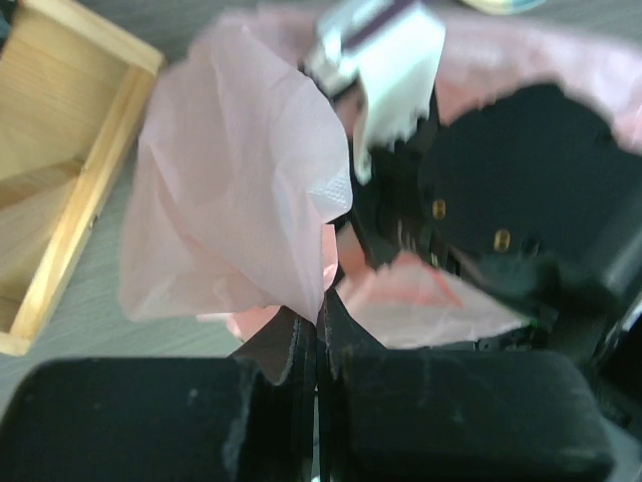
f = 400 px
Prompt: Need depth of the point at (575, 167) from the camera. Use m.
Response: 0.104 m from the camera.

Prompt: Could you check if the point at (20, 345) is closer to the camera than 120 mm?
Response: Nope.

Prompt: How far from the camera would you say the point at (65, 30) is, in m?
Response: Roughly 0.276 m.

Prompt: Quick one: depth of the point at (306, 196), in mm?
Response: The depth is 120 mm.

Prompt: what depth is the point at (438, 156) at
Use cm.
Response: It's roughly 12.5 cm from the lens.

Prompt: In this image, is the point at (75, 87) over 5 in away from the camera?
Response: Yep.

